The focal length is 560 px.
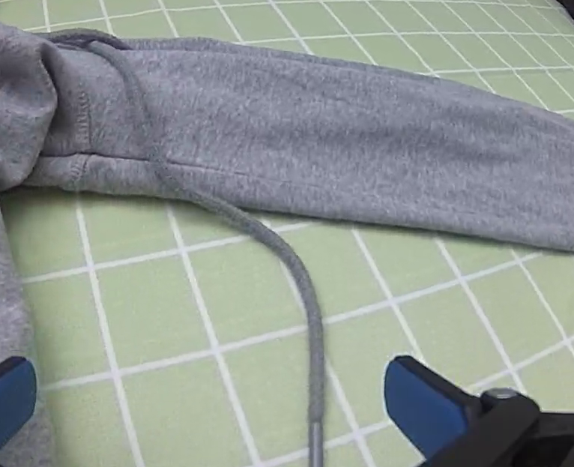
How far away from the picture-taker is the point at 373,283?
9.35 inches

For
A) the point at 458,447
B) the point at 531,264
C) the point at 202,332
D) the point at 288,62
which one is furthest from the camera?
the point at 288,62

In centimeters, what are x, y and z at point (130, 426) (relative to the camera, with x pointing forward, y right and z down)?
(18.0, -5.3, 6.7)

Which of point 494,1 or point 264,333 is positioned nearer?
point 264,333

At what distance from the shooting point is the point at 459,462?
2.81 inches

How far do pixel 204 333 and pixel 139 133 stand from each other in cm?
9.6

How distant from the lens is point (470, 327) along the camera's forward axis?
23.3 cm

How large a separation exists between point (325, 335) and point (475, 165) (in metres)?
0.140

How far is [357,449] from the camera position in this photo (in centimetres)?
19.1

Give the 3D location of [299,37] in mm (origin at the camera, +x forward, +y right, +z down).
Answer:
(347, 10, -126)

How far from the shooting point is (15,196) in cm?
23.0

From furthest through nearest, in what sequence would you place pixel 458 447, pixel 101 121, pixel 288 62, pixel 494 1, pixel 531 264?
1. pixel 494 1
2. pixel 288 62
3. pixel 531 264
4. pixel 101 121
5. pixel 458 447

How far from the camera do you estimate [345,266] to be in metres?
0.241

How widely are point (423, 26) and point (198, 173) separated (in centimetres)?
23.9

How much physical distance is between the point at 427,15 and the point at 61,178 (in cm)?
30.8

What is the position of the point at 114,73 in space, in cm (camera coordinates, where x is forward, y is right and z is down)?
(25.0, -8.1, -7.7)

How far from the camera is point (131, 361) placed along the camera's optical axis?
195mm

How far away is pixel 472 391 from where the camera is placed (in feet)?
0.700

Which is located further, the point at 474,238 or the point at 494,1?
the point at 494,1

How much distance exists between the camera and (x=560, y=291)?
0.255 m

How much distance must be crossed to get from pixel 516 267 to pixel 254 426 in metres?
0.151

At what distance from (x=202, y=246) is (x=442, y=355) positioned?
0.360 feet

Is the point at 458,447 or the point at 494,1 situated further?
the point at 494,1
